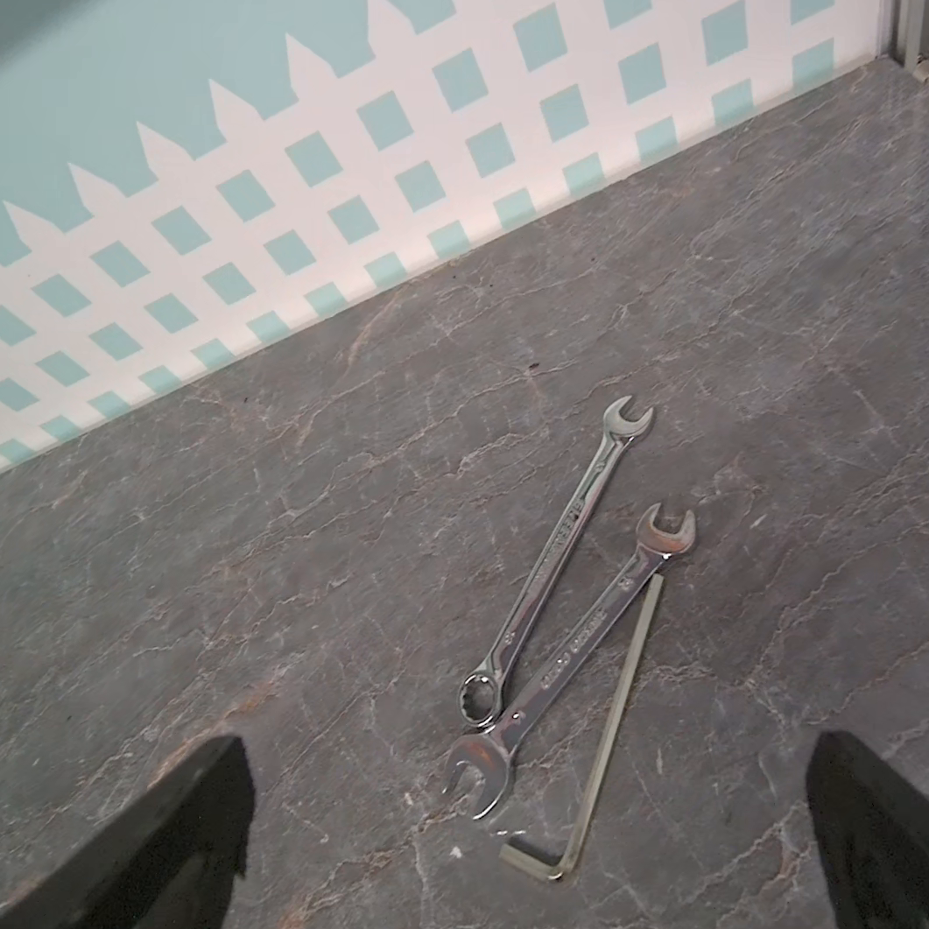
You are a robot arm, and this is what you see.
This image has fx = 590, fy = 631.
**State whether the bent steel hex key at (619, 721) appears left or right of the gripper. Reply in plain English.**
With respect to the fingers, the bent steel hex key at (619, 721) is located on the right.

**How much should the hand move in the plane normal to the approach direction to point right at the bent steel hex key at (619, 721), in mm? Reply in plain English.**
To line the gripper up with the bent steel hex key at (619, 721) in its own frame, it should move 36 millimetres to the right and 107 millimetres down.

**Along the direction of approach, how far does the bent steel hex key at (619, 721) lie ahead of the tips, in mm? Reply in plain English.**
Measured along the approach axis, the fingertips are short of the bent steel hex key at (619, 721) by 98 millimetres.

